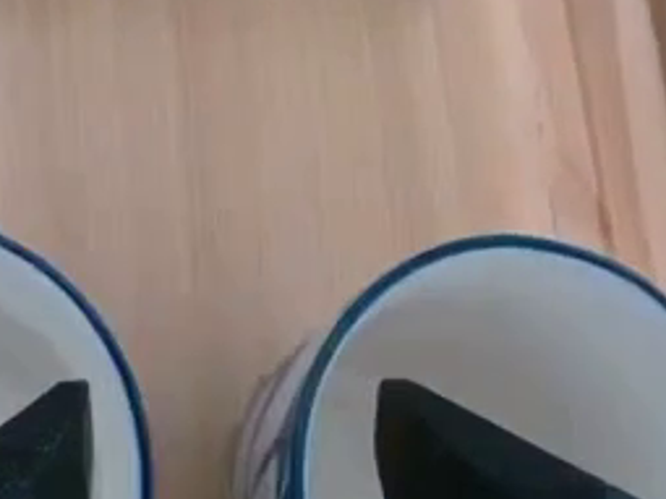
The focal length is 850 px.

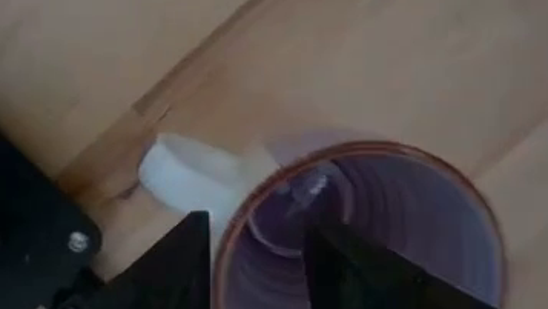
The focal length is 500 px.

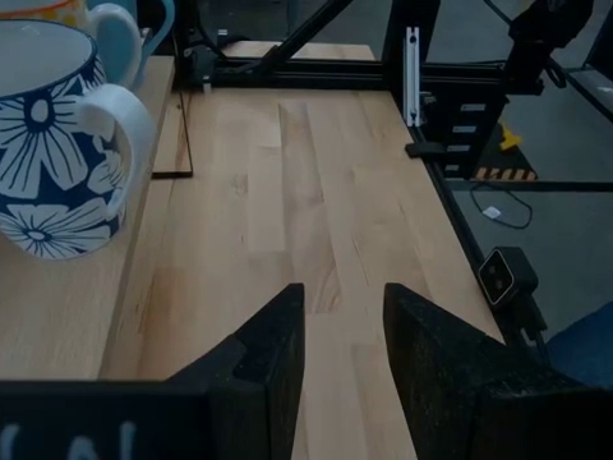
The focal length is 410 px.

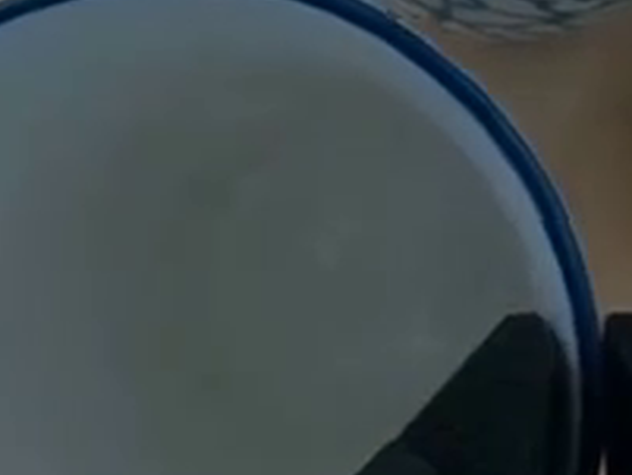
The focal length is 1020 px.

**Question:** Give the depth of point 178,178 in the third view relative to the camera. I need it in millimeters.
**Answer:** 523 millimetres

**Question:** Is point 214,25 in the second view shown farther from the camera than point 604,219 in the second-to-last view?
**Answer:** no

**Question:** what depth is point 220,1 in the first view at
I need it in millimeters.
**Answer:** 268 millimetres

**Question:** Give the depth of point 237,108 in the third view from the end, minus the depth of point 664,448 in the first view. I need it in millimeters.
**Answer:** 76 millimetres

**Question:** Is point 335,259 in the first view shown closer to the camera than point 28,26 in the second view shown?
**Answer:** no

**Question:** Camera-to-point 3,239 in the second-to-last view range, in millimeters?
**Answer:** 249 millimetres

